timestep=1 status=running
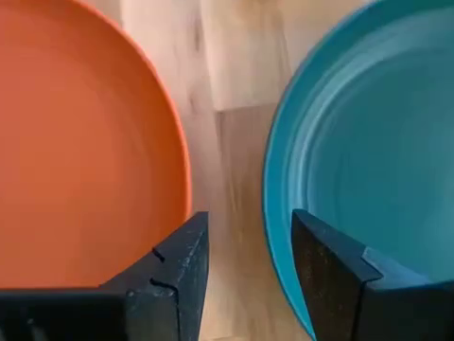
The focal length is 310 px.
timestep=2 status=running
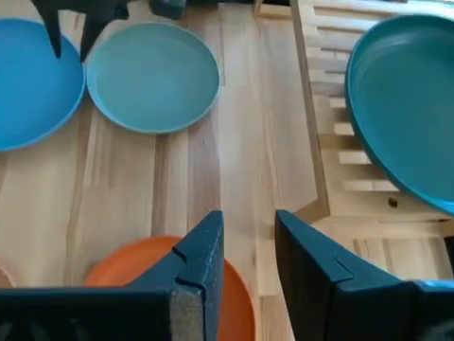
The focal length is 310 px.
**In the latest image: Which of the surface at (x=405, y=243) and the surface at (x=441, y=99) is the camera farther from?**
surface at (x=405, y=243)

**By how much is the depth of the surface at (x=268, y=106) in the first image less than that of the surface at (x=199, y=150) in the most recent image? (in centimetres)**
25.9

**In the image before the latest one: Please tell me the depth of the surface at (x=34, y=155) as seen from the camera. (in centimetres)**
15.8

